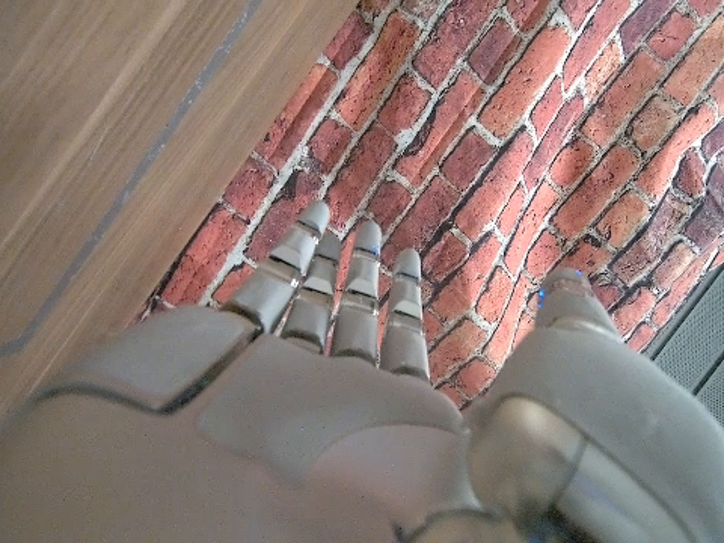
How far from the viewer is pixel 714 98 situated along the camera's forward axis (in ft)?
1.94

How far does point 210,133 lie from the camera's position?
387 mm

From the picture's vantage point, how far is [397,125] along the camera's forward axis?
57.4 cm

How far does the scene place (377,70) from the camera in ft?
1.87

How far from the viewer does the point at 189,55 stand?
0.27m

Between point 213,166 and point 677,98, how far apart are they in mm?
807

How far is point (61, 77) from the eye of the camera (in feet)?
0.63

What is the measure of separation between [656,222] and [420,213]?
452 millimetres

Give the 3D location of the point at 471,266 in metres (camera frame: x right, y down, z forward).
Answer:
(0.201, -0.008, 0.600)

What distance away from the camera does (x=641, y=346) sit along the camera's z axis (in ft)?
2.20

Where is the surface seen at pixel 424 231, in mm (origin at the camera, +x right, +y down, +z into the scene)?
(115, -66, 602)

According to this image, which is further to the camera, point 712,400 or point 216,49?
point 712,400

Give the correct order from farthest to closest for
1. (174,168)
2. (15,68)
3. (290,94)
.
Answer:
(290,94), (174,168), (15,68)

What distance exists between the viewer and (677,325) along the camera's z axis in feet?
4.22

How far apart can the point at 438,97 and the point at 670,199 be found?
1.581ft

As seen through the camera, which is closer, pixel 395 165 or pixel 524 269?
pixel 395 165

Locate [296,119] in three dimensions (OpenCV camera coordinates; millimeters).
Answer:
(-110, -239, 592)

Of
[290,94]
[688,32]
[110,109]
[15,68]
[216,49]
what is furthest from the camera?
[688,32]

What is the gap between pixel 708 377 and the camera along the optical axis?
44.07 inches

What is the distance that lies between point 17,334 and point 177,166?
19.3 cm

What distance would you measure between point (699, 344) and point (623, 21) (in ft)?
4.03

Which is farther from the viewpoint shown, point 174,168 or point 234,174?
point 234,174

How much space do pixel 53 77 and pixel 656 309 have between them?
902 millimetres
